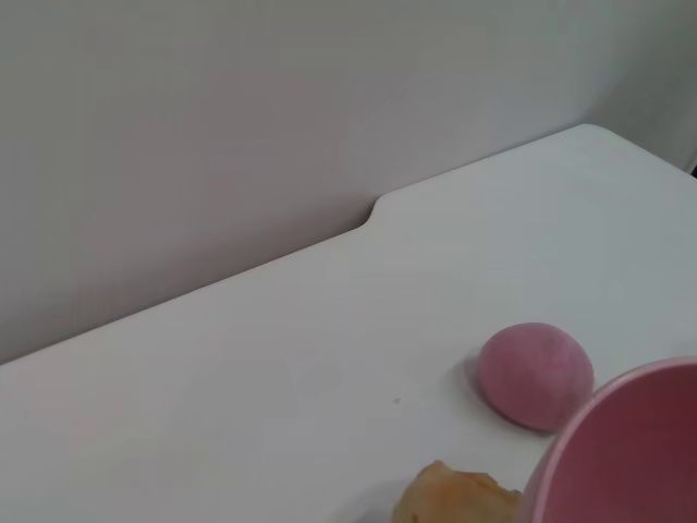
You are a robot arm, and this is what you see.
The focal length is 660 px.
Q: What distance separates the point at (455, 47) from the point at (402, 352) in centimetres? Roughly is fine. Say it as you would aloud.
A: twenty-five centimetres
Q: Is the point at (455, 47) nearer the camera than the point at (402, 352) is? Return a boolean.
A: false
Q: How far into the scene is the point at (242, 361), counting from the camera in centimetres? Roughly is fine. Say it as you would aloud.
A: thirty-eight centimetres
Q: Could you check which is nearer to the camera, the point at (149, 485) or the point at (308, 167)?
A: the point at (149, 485)
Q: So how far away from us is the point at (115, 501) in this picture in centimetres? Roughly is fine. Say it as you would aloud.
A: thirty centimetres
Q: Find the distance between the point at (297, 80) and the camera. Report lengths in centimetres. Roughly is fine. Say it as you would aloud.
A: forty-one centimetres
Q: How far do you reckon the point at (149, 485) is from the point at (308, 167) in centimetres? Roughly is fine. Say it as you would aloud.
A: twenty-four centimetres
